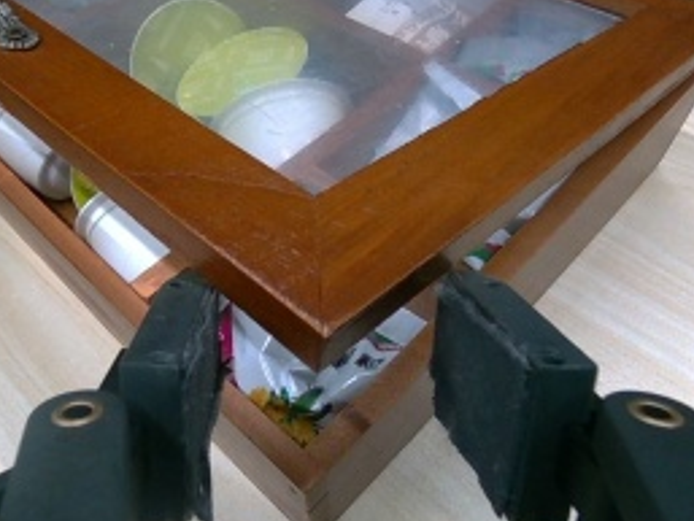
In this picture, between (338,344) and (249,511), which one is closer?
(338,344)

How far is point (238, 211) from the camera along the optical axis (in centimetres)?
8.9

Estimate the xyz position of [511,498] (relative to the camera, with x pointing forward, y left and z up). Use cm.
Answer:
(7.6, -2.0, -3.0)

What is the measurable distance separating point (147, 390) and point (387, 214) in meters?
0.046

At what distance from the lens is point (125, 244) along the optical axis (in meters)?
0.153

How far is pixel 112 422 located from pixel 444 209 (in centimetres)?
5.9

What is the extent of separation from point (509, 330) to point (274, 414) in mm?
88

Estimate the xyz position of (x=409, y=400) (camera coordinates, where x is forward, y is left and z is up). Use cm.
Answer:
(12.8, -1.3, -3.0)

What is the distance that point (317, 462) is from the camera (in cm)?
11.9

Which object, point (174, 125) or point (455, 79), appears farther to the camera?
point (455, 79)

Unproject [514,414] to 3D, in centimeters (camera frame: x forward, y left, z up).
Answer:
(7.3, -2.0, -1.9)

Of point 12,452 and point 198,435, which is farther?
point 12,452

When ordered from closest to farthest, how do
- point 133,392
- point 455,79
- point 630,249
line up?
point 133,392 < point 455,79 < point 630,249

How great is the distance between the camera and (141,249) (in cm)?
15.0

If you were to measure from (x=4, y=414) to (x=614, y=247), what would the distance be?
0.706 ft

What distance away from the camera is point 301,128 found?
177 millimetres

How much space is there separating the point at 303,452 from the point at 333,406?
0.099 feet

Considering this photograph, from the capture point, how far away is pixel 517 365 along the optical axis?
72 mm

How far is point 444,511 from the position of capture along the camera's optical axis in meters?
0.163

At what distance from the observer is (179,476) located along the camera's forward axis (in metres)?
0.069

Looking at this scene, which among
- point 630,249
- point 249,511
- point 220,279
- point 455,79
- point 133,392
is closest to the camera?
point 133,392

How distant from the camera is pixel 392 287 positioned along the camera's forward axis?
8.4 centimetres
